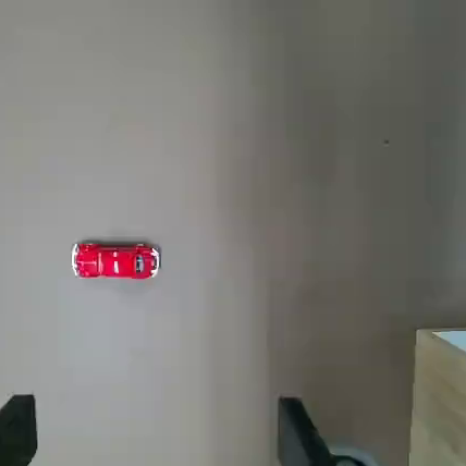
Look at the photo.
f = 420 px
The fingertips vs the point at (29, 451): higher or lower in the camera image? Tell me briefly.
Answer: The fingertips are higher in the camera image.
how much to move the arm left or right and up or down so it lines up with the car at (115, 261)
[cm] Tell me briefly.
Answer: 8.5 centimetres left and 0.7 centimetres up, then it's aligned.
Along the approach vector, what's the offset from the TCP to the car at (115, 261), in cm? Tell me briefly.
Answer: Estimated 40.6 centimetres.
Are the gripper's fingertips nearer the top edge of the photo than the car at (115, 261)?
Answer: No.
